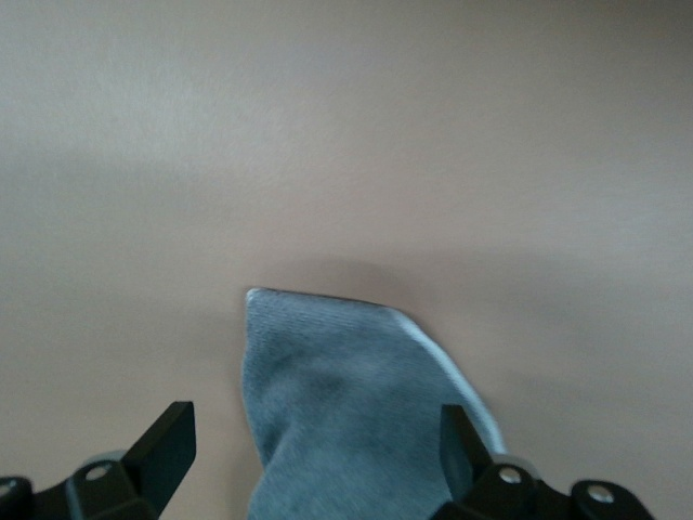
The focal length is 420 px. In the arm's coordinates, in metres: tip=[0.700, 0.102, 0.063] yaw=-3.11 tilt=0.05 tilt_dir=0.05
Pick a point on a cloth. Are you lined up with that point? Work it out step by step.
Cloth: at (348, 385)
Spot straight below the gripper: (333, 360)
Gap right in the image ≈ 0.008 m
Gap up in the image ≈ -0.014 m
Image right, in the arm's axes = (cos(yaw), sin(yaw)) = (cos(-3.11), sin(-3.11)) = (-1.000, -0.032)
Image up, in the arm's axes = (-sin(yaw), cos(yaw)) = (0.032, -1.000)
Move = gap right × image right + gap up × image up = 0.008 × (-1.000, -0.032) + (-0.014) × (0.032, -1.000) = (-0.008, 0.014) m
Target = tip + move = (0.700, 0.102) + (-0.008, 0.014) = (0.692, 0.116) m
Length of the move = √((-0.008)² + 0.014²) = 0.016 m
Lined up (within 0.02 m)? 0.016 < 0.02, so yes
